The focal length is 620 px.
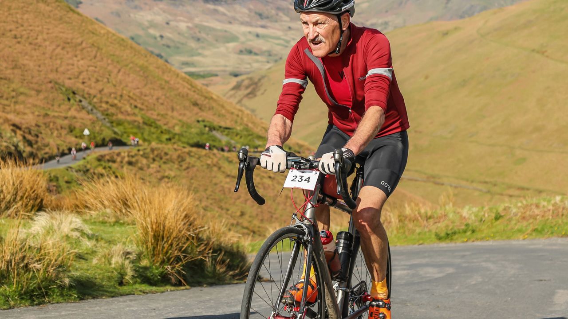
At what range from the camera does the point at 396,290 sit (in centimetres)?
680

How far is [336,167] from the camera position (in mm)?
3332

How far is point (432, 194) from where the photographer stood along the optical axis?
244ft

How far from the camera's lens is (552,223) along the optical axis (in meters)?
11.8

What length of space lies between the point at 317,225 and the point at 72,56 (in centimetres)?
4755

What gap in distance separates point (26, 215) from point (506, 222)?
29.2 feet

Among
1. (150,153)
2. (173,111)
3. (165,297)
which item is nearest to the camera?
(165,297)

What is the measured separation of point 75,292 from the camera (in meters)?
5.71

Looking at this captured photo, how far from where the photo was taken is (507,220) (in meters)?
12.5

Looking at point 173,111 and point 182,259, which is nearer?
point 182,259

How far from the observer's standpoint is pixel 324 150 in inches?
168

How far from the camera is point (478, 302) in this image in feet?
20.0

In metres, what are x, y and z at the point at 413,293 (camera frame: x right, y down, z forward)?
(1.37, 1.42, 6.59)

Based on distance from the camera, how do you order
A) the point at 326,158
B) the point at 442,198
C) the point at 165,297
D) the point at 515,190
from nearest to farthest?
the point at 326,158 → the point at 165,297 → the point at 442,198 → the point at 515,190

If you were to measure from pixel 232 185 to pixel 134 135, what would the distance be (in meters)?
7.95

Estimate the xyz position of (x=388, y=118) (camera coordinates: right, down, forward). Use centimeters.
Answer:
(73, -29, 435)

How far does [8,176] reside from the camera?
28.3ft

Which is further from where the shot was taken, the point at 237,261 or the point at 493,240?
the point at 493,240

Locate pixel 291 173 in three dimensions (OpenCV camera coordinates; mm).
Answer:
(42, 77, 3562)

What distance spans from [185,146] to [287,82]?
36.8 metres

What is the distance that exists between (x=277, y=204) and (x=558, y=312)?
28.7 metres

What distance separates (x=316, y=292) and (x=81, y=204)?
6.78 meters
